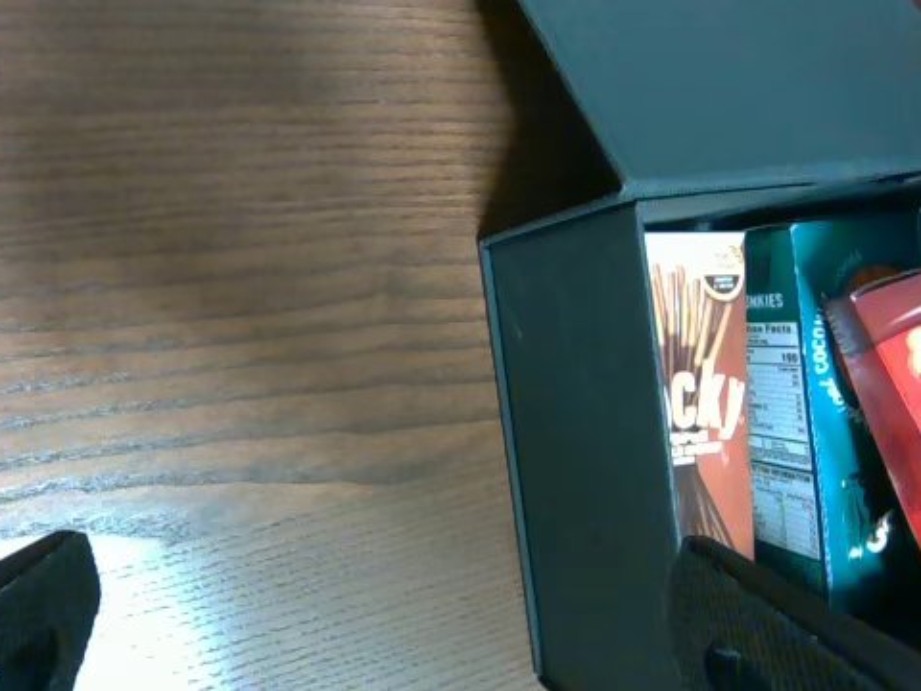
A vertical line starts at the photo's centre and slides sideways. To reach a side edge without ever crossing the Hello Panda box at <912, 319>, which way should it slide, right or left?
A. right
B. left
Answer: B
In a left-to-right scan of the image, is the teal box at <835, 538> met after or before the midpoint?
A. after
B. before
Answer: A
From the camera's own point of view, is the Hello Panda box at <912, 319> toward its right or left?
A. right
B. left
Answer: A
